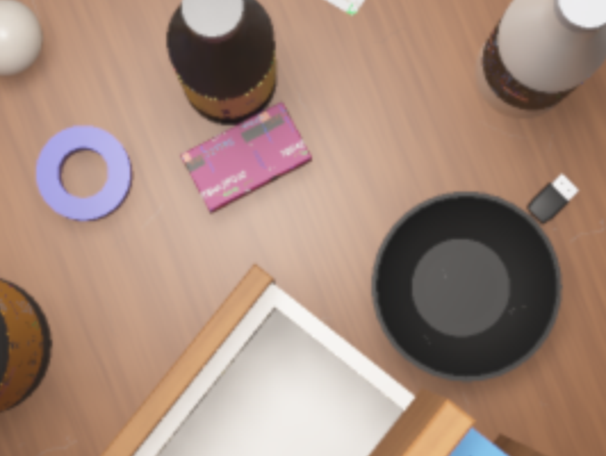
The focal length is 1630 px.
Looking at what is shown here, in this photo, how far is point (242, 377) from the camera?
886 millimetres

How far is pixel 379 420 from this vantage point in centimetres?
88.5

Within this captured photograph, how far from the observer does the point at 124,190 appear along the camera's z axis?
1011 mm

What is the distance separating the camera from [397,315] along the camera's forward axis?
3.314 feet

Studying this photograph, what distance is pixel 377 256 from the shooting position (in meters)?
0.99

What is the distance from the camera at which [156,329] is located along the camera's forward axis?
1025 mm

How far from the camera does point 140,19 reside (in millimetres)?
1037

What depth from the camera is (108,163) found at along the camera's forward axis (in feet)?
3.32
